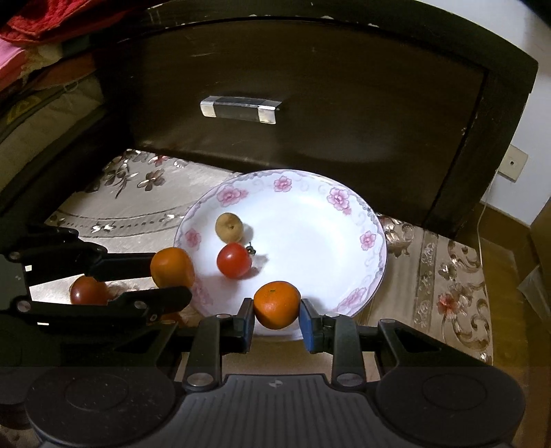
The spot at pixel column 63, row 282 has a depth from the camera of 20.9 centimeters.
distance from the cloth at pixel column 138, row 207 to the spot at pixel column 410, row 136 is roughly 31.3 centimeters
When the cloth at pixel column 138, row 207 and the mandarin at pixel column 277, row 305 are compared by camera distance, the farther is the cloth.
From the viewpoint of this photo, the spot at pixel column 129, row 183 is 31.4 centimeters away.
